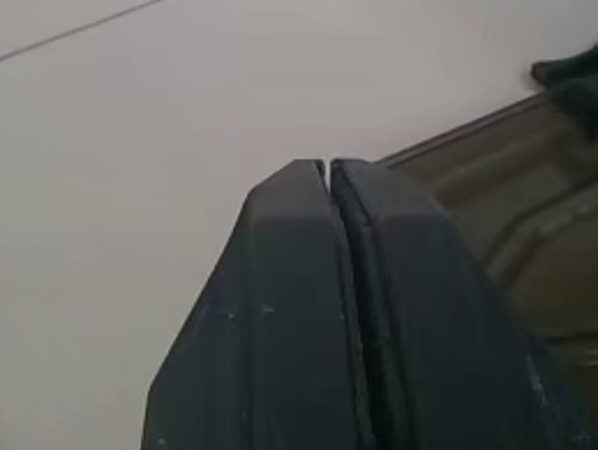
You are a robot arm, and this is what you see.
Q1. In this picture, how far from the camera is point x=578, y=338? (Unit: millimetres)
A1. 182 mm

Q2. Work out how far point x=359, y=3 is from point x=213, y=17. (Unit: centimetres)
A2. 4.3 cm

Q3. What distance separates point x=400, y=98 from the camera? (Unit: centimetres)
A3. 23.4 cm

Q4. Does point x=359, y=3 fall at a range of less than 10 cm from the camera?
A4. No

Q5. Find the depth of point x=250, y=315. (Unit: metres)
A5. 0.068 m

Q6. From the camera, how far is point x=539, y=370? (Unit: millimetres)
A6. 67 mm

